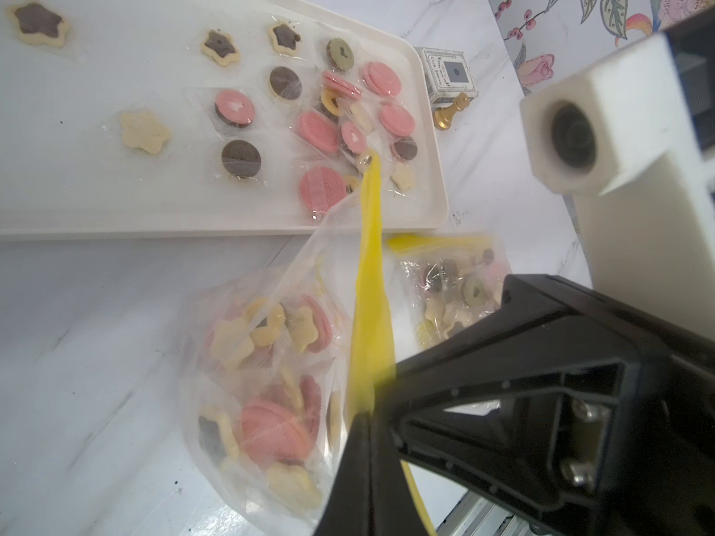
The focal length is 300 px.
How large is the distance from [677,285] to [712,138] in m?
0.036

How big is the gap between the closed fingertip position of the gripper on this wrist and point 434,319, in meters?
0.236

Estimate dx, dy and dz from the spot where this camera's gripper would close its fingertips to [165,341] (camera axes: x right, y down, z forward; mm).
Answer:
(-139, 0, 123)

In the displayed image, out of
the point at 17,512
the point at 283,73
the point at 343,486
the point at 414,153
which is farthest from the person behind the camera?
the point at 414,153

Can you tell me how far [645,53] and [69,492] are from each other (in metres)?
0.310

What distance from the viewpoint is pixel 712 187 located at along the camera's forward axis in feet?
0.214

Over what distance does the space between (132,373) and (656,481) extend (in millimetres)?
264

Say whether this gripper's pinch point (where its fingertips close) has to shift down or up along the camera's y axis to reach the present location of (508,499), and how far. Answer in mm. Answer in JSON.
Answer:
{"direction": "down", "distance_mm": 22}

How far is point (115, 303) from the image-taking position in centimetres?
21.0

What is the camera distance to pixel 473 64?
1.510 ft

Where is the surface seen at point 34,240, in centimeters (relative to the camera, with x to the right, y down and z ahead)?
(-20.0, -1.6, 19.7)

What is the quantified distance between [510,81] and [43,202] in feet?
2.020

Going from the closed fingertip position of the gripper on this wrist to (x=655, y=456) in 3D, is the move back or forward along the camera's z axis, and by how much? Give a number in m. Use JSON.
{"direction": "back", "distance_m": 0.018}

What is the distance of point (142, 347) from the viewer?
0.213 metres

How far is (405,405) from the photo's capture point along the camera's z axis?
0.094 m

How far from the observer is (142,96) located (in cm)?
23.3

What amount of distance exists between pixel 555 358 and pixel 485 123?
1.506ft

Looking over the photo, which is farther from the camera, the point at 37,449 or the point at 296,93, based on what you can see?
the point at 296,93

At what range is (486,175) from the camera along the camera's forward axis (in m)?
0.427

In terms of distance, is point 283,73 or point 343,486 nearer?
point 343,486

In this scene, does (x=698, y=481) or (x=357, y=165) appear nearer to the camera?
(x=698, y=481)

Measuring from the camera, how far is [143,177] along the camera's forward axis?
225 mm

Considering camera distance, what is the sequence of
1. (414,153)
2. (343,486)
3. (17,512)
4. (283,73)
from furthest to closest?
(414,153)
(283,73)
(17,512)
(343,486)

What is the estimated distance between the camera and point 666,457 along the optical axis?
0.076m

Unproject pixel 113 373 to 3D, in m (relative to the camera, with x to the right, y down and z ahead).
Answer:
(-0.157, 0.064, 0.204)

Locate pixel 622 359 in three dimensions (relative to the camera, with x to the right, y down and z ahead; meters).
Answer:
(0.067, 0.022, 0.073)

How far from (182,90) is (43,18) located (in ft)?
0.282
